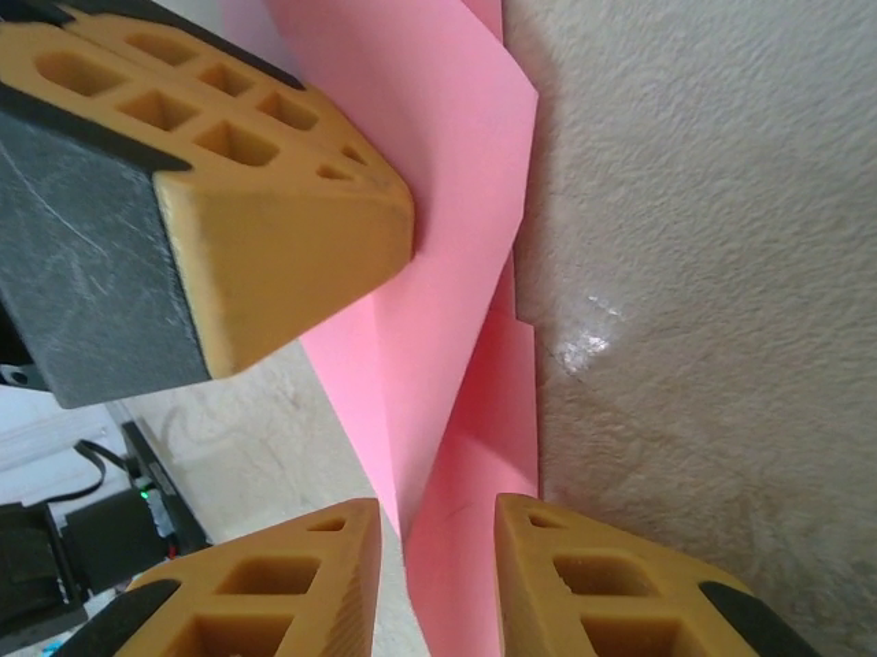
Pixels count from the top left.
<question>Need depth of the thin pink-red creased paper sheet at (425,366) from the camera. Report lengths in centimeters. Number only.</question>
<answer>10.1</answer>
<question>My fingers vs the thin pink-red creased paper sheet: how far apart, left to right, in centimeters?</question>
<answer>left 0.3</answer>
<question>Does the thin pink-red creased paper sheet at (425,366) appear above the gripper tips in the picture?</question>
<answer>yes</answer>
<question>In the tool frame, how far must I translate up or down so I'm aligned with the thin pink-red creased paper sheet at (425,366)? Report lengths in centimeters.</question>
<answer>up 2.0</answer>
